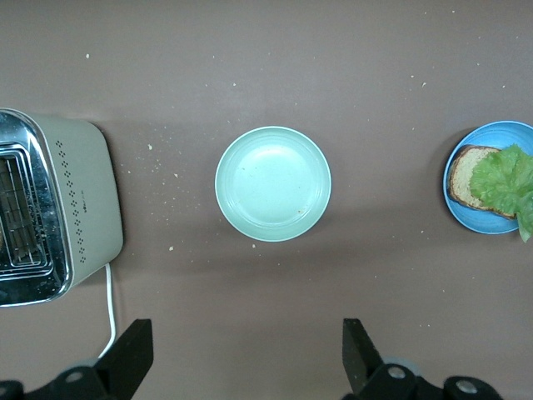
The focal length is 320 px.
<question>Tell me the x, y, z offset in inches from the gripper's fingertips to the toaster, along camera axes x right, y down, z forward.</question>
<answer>(-9.9, -2.0, 9.3)</answer>
